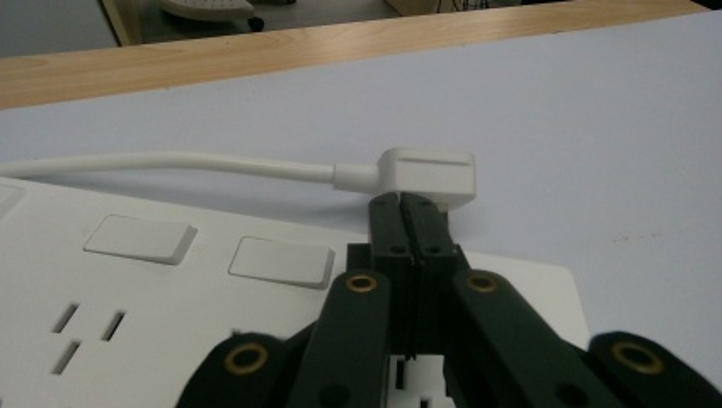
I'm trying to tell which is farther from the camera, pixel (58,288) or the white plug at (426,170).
white plug at (426,170)
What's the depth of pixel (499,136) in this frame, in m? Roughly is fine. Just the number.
0.20
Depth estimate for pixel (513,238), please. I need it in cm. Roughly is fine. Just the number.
16
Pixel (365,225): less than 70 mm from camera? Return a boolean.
False
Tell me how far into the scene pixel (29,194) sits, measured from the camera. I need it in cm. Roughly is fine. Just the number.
12
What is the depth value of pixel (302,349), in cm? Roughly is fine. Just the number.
6
